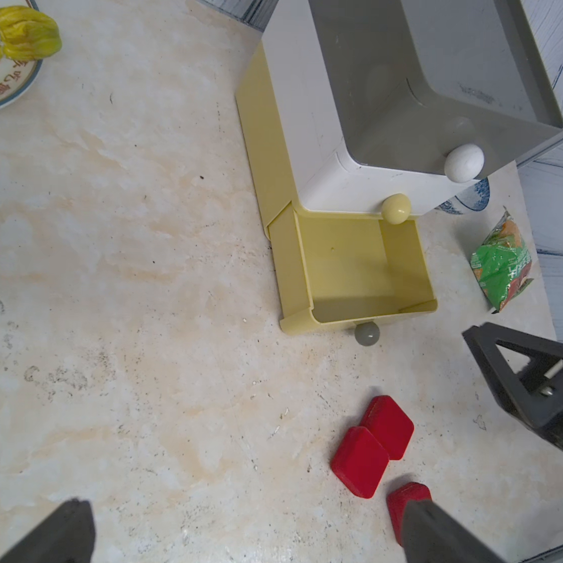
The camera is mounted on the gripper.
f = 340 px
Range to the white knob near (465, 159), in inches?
11.0
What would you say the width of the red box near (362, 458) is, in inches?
2.3
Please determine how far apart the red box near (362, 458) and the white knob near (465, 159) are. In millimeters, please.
285
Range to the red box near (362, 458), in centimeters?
36.5
